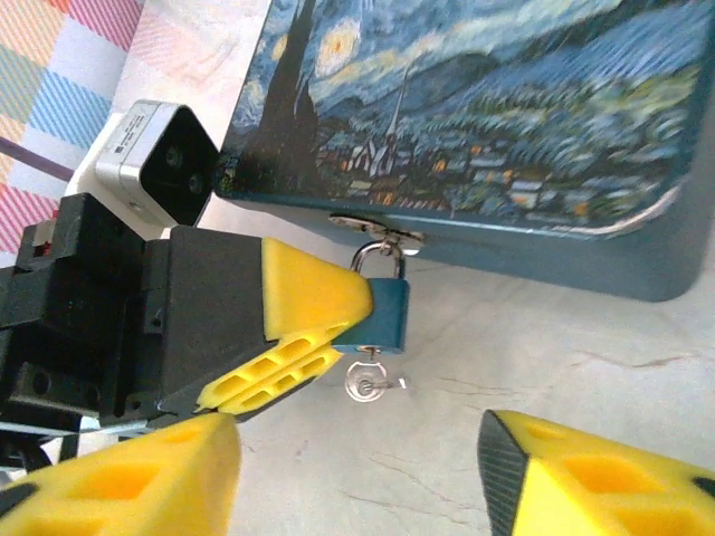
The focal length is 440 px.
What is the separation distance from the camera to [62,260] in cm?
12.5

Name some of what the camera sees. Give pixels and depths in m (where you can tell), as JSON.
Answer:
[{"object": "tin", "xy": [503, 113], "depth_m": 0.106}, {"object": "key", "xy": [373, 388]}, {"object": "blue padlock", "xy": [389, 318], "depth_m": 0.144}]

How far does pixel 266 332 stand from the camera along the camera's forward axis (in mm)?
127

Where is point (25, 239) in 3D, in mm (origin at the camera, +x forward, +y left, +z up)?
(134, 101, 9)

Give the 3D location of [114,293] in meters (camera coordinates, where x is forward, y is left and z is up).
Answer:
(0.142, 0.078, -0.008)

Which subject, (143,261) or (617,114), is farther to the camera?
(143,261)

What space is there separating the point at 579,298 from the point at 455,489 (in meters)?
0.084

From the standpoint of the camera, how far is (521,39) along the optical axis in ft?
0.354

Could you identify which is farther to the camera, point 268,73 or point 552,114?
point 268,73

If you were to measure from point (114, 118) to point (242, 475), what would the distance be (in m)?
0.192

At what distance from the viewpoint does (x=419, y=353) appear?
0.623ft

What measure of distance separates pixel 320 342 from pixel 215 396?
0.120 ft

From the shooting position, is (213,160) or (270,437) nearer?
(213,160)

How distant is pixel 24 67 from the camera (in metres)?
0.591

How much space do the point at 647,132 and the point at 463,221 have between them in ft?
0.132

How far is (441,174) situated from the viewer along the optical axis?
114 millimetres

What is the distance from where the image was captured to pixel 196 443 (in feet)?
0.250

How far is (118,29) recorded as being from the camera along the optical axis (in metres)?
0.678
